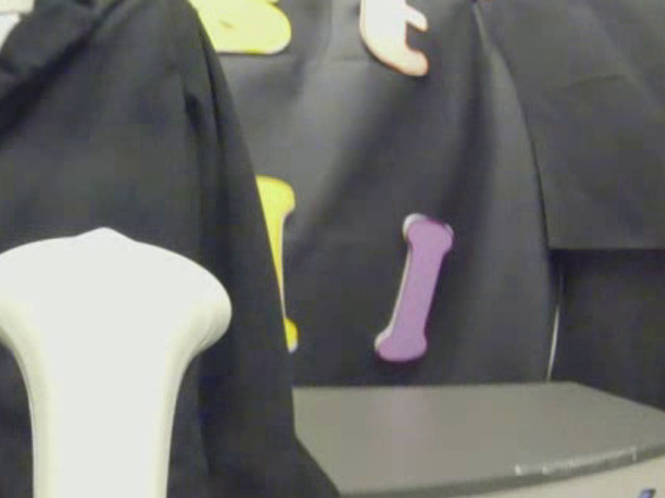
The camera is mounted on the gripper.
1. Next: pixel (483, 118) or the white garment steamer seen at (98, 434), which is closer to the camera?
The white garment steamer seen at (98, 434)
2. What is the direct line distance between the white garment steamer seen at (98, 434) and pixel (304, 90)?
35.2 in
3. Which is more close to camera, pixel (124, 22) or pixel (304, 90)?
Pixel (124, 22)
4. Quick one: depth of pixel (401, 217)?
38.1 in
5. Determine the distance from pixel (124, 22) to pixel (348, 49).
25.3 in
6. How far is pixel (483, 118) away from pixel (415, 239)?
15.4 in
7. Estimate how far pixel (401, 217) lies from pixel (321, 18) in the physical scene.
18.9 in
